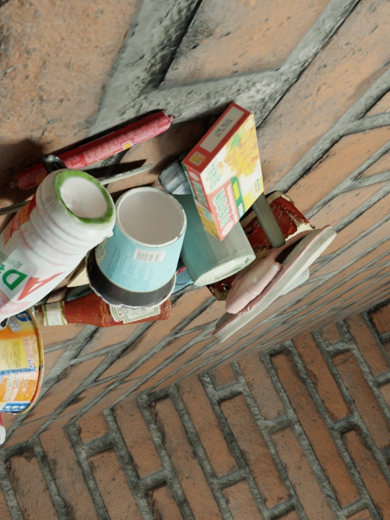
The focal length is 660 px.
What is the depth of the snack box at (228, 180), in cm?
67.1
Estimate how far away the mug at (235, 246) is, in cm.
78.3
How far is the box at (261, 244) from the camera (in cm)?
95.7
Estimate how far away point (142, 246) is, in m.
0.68
